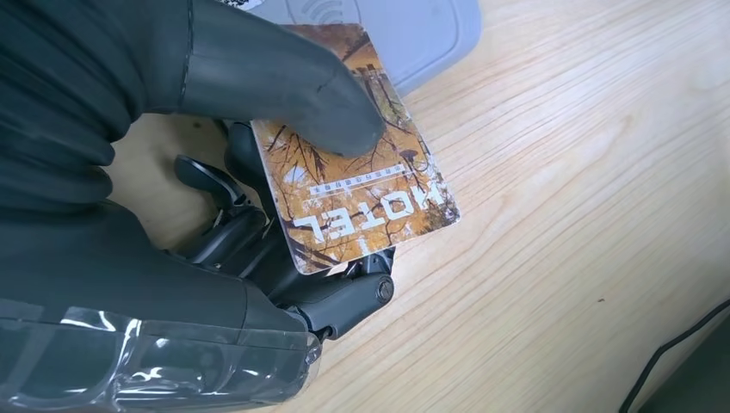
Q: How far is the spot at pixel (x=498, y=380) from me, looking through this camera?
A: Around 24.1 cm
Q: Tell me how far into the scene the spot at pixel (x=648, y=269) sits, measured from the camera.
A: Around 29.6 cm
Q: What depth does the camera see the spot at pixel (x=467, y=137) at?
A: Around 21.0 cm
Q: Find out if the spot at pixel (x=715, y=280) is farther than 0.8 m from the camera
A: No
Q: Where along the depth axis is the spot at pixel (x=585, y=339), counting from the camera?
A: Around 27.2 cm
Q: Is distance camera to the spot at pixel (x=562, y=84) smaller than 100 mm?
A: No
